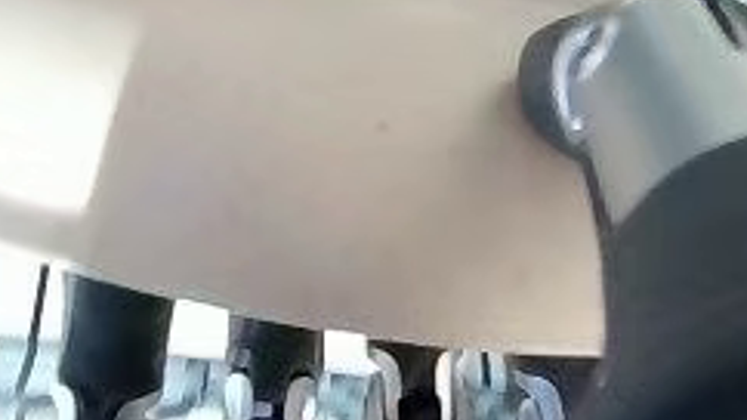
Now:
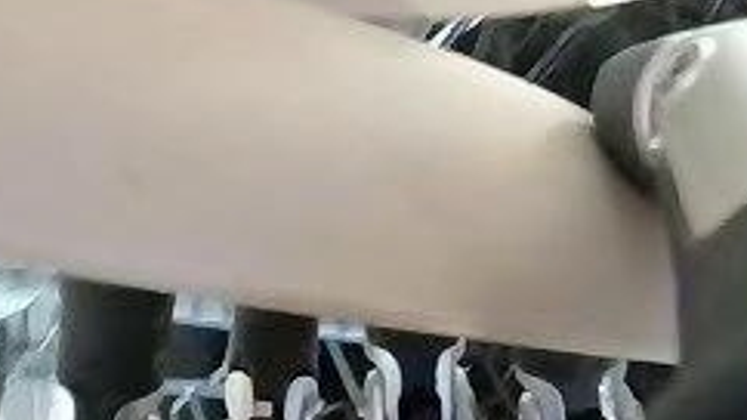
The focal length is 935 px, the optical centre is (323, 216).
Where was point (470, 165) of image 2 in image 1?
moved
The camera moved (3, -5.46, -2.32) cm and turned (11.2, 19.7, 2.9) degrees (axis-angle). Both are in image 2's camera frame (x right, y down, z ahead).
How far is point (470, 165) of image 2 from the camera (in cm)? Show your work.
Match in image 1: it moved, so can't triangulate
Estimated depth ~ 8.9 cm
